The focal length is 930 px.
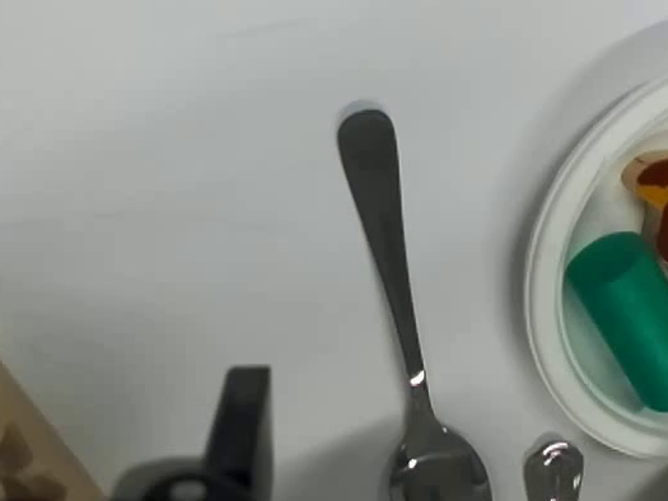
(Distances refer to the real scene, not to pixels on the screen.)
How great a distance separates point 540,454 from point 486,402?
3.3 centimetres

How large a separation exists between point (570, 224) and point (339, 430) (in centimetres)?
10.9

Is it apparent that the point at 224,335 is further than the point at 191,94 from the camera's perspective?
Yes

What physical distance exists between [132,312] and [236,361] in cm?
3.9

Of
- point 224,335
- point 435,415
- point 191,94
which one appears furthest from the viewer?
point 435,415

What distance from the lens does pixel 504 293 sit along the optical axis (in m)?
0.330

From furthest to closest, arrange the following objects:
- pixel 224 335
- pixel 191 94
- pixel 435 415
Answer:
pixel 435 415
pixel 224 335
pixel 191 94

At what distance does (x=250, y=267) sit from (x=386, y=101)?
70mm

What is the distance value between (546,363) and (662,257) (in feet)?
0.178

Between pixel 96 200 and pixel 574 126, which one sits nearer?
pixel 96 200

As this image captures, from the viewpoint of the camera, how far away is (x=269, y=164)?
30.0 cm

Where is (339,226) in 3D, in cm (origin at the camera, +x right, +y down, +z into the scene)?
(0.2, -0.8, 31.2)

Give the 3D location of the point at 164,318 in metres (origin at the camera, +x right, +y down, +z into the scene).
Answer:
(-0.056, 0.023, 0.309)

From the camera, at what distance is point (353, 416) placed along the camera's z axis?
1.097ft

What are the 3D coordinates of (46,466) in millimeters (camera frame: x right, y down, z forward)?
(-91, 69, 295)

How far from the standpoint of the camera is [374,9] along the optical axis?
29.1 cm

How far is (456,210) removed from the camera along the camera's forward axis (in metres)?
0.318

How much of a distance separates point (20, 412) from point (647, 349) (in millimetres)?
209

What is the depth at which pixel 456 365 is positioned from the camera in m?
0.336

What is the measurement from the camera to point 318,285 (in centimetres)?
31.7

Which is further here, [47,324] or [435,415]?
[435,415]

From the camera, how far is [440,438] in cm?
34.1

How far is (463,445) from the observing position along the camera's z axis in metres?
0.343
